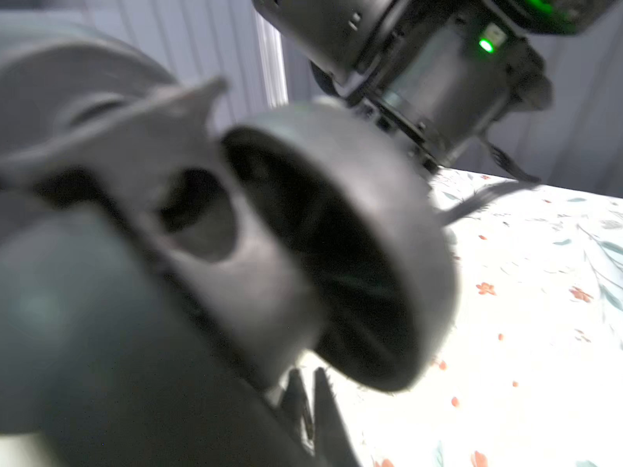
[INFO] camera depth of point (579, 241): 29.9 cm
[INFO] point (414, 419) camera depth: 17.8 cm
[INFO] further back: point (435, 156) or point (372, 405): Point (372, 405)
